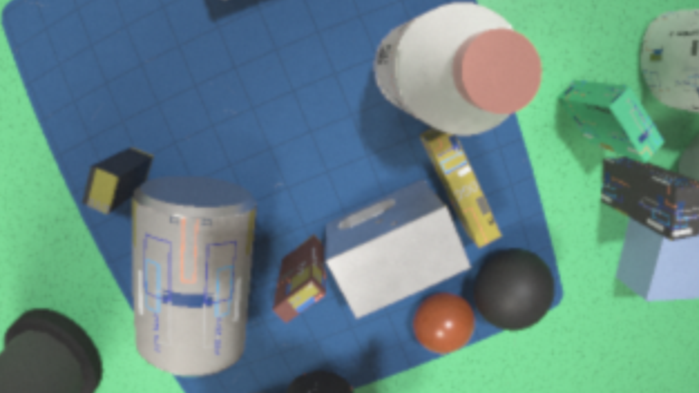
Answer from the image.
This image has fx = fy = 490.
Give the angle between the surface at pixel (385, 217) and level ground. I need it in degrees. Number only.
86
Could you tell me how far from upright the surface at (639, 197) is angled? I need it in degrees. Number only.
0
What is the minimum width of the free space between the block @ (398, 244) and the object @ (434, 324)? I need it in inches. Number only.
1.3
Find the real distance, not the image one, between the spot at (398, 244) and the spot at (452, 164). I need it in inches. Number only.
2.4
